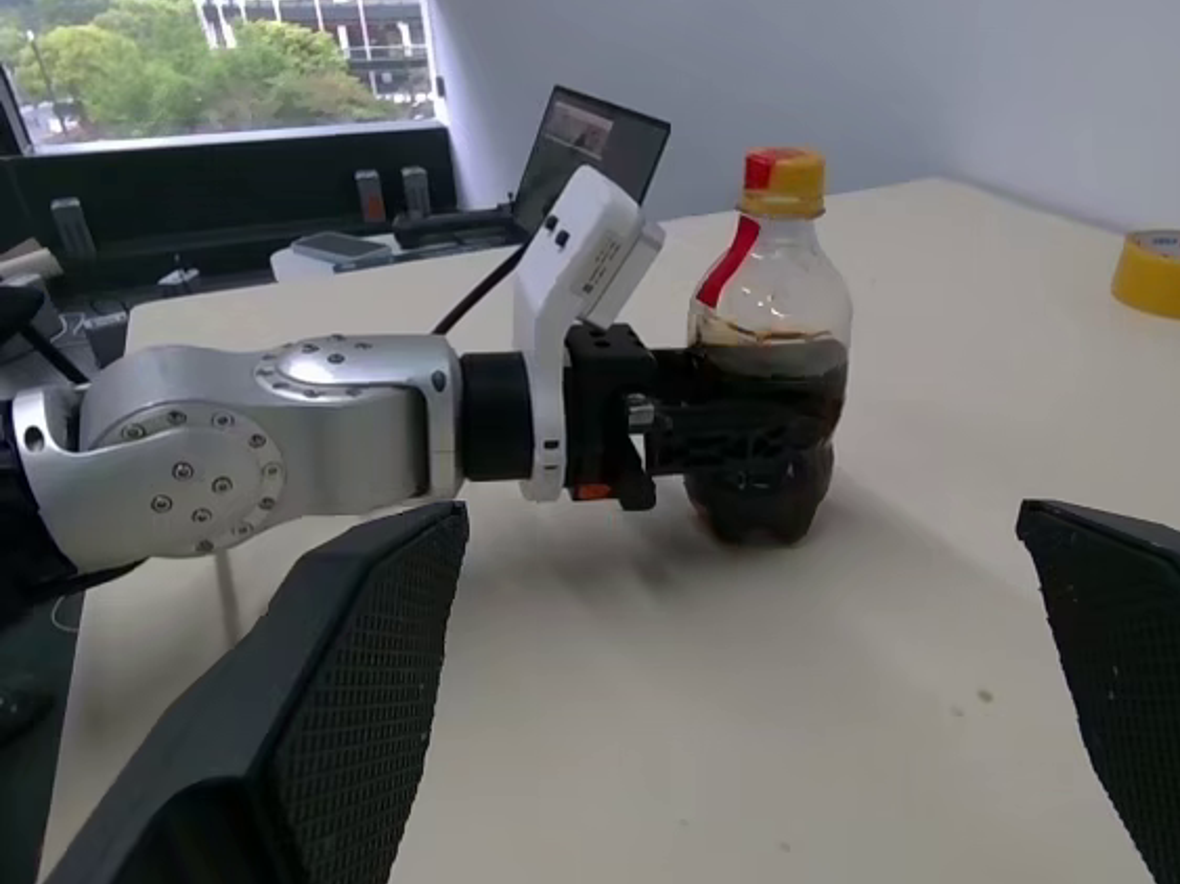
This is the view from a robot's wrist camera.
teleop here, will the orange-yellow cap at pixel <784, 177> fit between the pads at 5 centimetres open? Yep.
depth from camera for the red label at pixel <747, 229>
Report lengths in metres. 0.322 metres.
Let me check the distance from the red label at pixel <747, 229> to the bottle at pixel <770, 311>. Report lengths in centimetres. 3.3 centimetres.
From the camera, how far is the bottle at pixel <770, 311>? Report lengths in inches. 12.6 inches.
